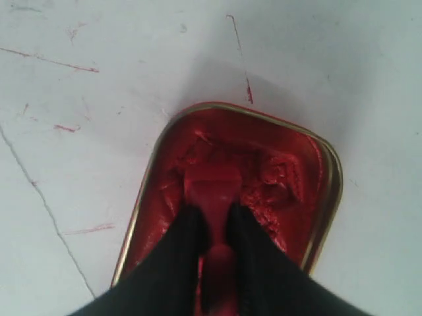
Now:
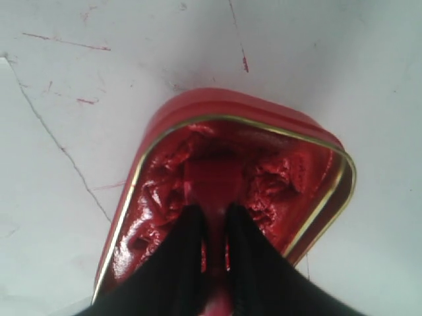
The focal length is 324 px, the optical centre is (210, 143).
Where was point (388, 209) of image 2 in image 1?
[415, 271]
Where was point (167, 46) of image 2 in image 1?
[162, 70]
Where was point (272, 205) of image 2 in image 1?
moved
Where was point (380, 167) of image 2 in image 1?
[405, 220]
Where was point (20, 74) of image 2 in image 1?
out of view
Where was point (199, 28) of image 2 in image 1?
[200, 52]
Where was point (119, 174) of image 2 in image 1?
[97, 216]
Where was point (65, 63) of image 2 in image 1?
[45, 84]
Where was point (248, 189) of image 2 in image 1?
moved
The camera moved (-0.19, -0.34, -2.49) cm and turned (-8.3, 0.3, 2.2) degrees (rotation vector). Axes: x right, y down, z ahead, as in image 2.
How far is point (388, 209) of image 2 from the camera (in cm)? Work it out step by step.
Same point in image 1: (415, 271)
Lens distortion: small
Corrected for the turn = (415, 271) rotated by (8.3, -0.3, -2.2) degrees = (408, 212)
Disparity in x = 408 - 388 = 20 px
Pixels from centre = 408 - 210 = 198 px
Depth = (focal length * move right - pixels from centre * move ahead) / disparity = (324 * (-0.19) - 198 * (-2.49)) / 20 = (-61.56 - (-493.02)) / 20 = 431.46 / 20 = 21.6 cm
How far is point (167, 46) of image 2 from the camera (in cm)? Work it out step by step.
Same point in image 1: (162, 70)
Lens distortion: small
Corrected for the turn = (162, 70) rotated by (8.3, -0.3, -2.2) degrees = (154, 21)
Disparity in y = 21 - 46 = -25 px
Pixels from centre = 21 - 143 = -122 px
Depth = (focal length * move down - pixels from centre * move ahead) / disparity = (324 * (-0.34) - (-122) * (-2.49)) / (-25) = (-110.16 - 303.78) / (-25) = -413.94 / (-25) = 16.6 cm
